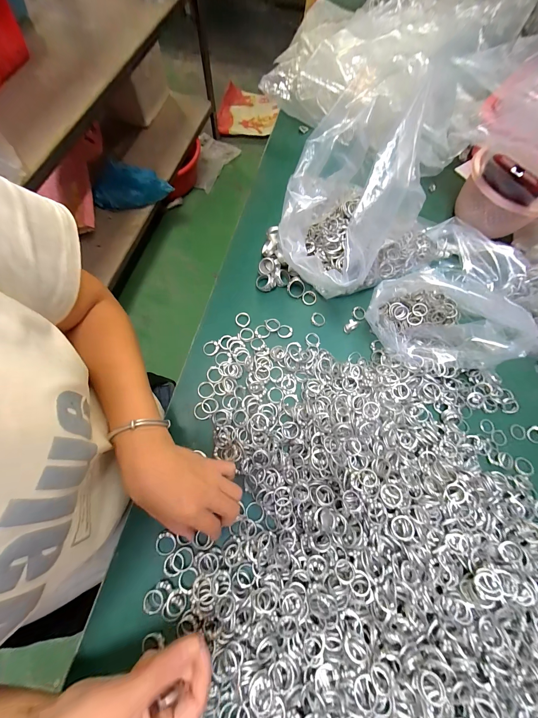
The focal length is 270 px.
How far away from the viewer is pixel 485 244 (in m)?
0.43

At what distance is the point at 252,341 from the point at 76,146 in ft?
3.93

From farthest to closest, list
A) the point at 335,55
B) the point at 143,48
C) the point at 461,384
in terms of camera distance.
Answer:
the point at 143,48 → the point at 335,55 → the point at 461,384

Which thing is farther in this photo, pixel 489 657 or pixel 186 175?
pixel 186 175

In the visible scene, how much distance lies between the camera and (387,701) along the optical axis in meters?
0.24

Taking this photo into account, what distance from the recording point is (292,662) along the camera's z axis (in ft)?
0.83

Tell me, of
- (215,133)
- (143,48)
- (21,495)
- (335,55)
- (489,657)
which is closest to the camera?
(21,495)

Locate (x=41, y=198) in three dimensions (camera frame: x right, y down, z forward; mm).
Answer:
(-198, -139, 235)

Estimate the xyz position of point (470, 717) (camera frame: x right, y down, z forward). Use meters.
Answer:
(0.171, 0.304, 0.228)

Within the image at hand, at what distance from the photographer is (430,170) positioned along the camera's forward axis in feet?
1.61

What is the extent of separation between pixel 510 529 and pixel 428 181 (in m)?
0.56

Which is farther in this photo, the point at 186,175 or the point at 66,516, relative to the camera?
the point at 186,175

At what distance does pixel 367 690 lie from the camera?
0.24 metres

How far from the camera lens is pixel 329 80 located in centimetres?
48.5

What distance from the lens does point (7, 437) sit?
0.509 feet

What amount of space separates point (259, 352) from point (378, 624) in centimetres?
31.5

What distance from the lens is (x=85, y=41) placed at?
76.9 centimetres

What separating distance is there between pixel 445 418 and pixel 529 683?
0.25 metres

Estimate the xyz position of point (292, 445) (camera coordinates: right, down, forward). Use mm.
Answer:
(29, 106, 332)

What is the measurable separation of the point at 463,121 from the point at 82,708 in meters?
0.87

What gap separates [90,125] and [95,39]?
0.37 m

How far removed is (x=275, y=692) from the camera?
0.24 meters

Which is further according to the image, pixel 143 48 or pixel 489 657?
pixel 143 48
